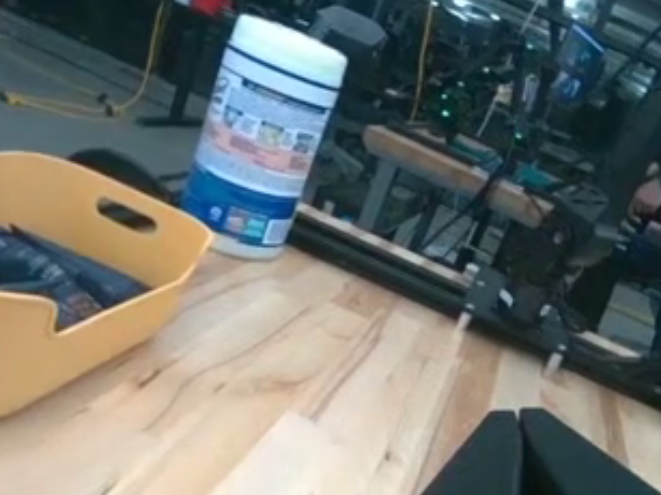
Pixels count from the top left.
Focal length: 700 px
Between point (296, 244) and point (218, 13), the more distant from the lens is point (218, 13).
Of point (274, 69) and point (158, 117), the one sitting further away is point (158, 117).
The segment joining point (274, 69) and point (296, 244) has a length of 22 centimeters.
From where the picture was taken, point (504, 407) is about 58 centimeters away.
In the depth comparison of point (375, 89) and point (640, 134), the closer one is point (640, 134).
